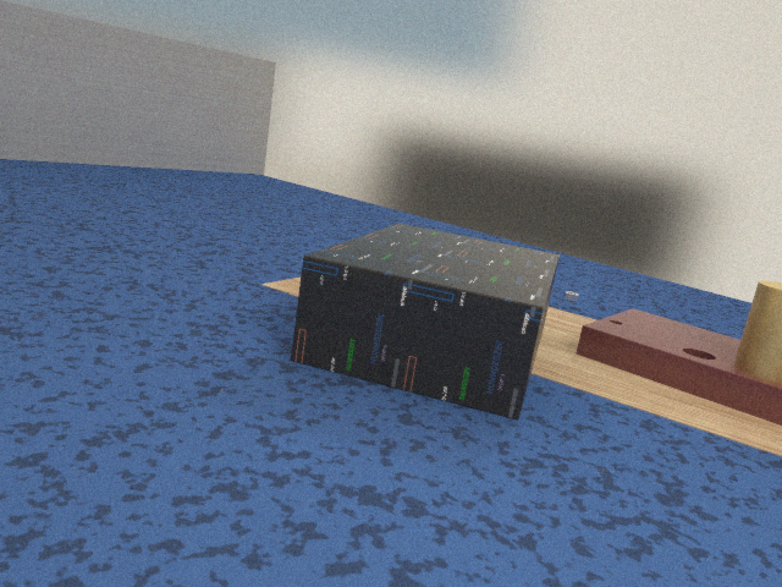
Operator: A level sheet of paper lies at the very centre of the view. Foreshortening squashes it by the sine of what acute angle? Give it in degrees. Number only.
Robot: 14
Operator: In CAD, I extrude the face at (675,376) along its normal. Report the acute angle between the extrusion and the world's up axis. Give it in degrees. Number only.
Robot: 90
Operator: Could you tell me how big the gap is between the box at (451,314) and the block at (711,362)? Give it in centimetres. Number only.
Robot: 3
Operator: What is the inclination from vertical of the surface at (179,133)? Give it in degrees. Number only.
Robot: 0
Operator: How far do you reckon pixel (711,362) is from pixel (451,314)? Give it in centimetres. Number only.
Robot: 21
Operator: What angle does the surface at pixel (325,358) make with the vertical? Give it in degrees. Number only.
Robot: 0
